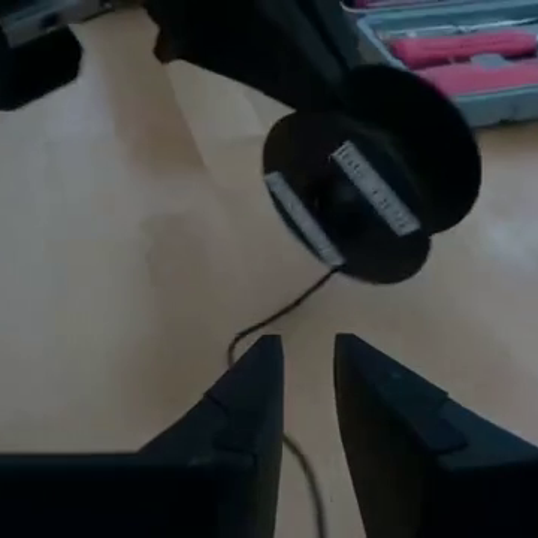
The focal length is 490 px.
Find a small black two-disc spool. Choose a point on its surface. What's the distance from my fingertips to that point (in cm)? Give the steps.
Where the fingertips would meet: at (310, 352), depth ≈ 10.9 cm
Small black two-disc spool: at (372, 163), depth ≈ 14.4 cm
Ahead = object depth - fingertip depth = 14.4 - 10.9 = 3.5 cm
Right of the fingertips ≈ 2.2 cm
Down from the fingertips ≈ -5.0 cm
Distance = √(ahead² + right² + down²) = √(3.5² + 2.2² + (-5.0)²) = 6.5 cm
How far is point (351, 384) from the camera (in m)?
0.086
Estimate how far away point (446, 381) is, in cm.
18.5
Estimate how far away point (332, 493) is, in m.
0.158
